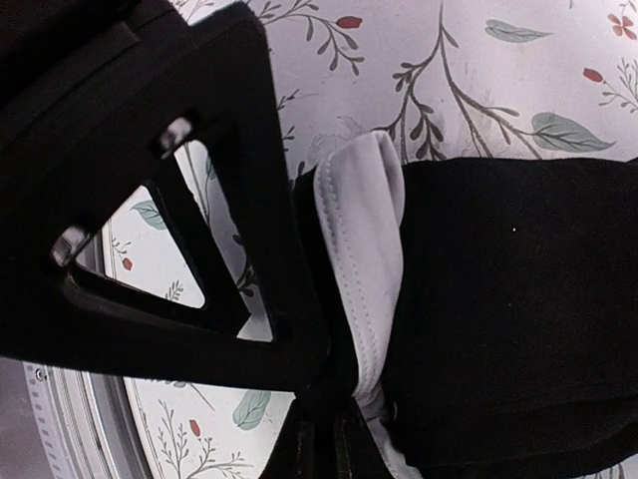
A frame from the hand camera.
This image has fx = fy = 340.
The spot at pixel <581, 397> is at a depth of seven centimetres.
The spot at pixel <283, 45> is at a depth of thirteen centimetres.
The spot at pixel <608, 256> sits seven centimetres from the camera.
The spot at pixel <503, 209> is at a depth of nine centimetres.
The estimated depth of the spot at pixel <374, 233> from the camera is eight centimetres.
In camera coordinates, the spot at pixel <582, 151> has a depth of nine centimetres.
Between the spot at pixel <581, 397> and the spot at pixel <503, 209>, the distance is six centimetres.
